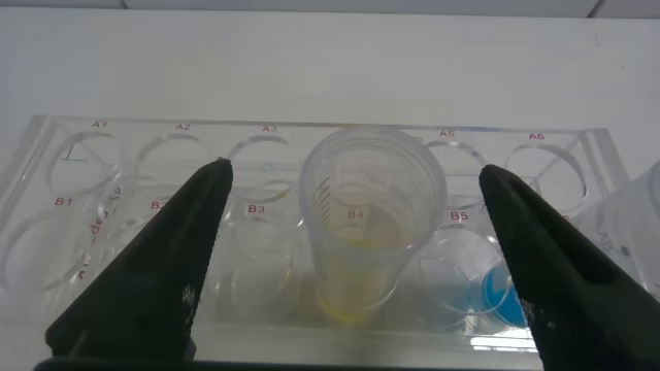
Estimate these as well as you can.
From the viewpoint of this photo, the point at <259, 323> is 167 mm away.
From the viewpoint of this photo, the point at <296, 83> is 244 mm away.
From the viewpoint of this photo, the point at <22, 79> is 245 mm away.
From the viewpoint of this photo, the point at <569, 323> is 74 mm away.
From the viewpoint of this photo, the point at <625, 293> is 71 mm away.
